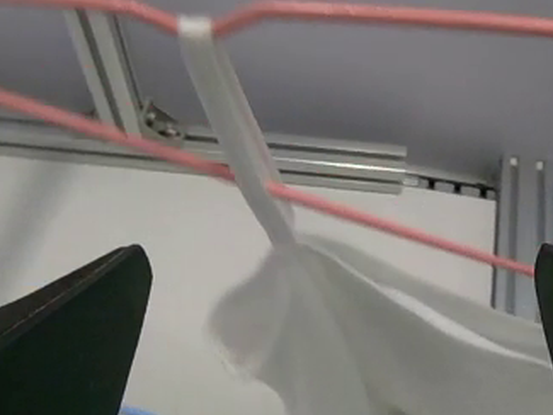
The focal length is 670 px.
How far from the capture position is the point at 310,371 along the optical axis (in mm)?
373

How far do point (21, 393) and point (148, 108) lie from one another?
633 millimetres

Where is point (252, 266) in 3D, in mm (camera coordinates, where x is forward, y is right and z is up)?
(681, -23, -59)

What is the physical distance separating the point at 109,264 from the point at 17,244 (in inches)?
24.33

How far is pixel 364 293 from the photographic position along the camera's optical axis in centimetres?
29.4

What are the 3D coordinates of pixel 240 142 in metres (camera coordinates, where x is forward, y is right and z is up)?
(0.199, -0.010, 0.019)

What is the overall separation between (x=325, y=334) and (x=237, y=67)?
1.448ft

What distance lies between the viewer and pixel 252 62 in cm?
70.6

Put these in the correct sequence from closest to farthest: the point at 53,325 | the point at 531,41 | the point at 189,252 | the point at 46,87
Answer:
the point at 53,325, the point at 531,41, the point at 189,252, the point at 46,87

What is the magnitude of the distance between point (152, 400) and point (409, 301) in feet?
1.25

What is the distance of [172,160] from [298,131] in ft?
0.49

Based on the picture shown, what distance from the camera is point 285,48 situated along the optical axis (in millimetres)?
680

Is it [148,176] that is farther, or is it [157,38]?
[148,176]

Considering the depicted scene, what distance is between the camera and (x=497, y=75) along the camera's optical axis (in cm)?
64.7

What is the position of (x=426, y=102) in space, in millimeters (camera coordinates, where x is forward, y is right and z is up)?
(700, 160, 112)

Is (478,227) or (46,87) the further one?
(46,87)

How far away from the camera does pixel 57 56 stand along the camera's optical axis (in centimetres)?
80.7

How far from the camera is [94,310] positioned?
0.406ft

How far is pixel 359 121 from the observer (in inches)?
29.33

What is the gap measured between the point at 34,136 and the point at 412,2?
0.43 metres

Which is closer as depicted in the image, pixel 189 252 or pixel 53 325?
pixel 53 325

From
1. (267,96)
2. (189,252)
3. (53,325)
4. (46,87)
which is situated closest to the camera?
(53,325)

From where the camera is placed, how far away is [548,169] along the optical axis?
73.0 centimetres
